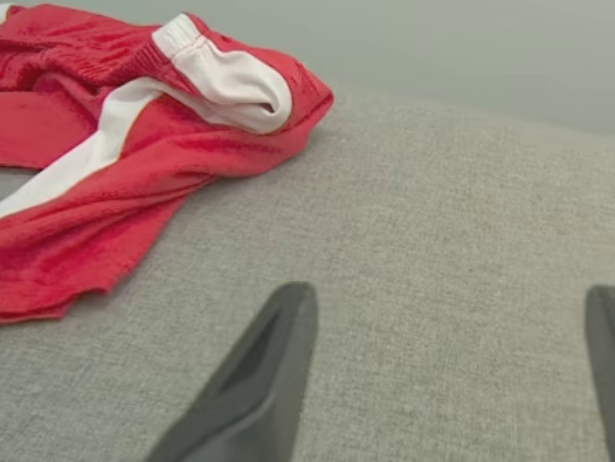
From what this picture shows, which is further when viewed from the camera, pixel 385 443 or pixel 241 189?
pixel 241 189

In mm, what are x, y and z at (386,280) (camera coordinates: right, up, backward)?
(33, -20, -274)

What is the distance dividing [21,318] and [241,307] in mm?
74

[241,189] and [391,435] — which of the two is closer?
[391,435]

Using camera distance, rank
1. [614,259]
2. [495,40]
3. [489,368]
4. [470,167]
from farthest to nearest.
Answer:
[495,40], [470,167], [614,259], [489,368]

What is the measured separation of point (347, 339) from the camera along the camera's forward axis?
9.70 inches

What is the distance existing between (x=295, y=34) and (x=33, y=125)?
467 mm

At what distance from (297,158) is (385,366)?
0.501 feet

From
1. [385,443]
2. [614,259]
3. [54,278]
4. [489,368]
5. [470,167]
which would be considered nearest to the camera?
[385,443]

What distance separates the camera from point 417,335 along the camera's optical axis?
0.249m

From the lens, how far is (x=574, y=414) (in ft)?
0.717

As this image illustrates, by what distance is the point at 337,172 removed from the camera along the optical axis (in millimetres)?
347

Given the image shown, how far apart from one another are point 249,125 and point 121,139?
0.190 feet

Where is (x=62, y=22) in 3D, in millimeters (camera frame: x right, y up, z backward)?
(-144, 125, -440)

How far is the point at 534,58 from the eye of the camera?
0.711 meters

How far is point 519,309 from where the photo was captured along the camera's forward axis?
0.262 m

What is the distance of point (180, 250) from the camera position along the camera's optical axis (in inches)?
11.29

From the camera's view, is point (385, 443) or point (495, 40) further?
point (495, 40)

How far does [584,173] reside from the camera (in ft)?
1.210

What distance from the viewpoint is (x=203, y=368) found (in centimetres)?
23.6

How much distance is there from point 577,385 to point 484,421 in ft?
0.136

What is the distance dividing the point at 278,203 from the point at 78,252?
0.090 meters

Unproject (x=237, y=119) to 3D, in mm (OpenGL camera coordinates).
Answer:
(-30, 51, -321)
